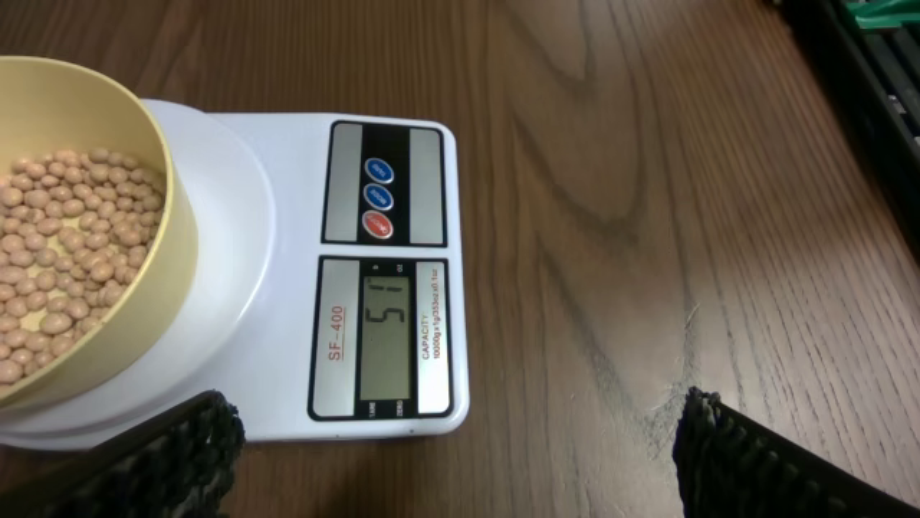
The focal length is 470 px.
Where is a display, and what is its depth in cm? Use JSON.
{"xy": [384, 315], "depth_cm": 19.6}
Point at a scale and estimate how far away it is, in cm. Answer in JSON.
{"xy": [318, 330], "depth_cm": 18.8}
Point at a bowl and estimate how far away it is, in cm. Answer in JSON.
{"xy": [68, 110], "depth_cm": 18.2}
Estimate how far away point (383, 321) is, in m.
0.195
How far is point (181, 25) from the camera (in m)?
0.286
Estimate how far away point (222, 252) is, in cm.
18.2
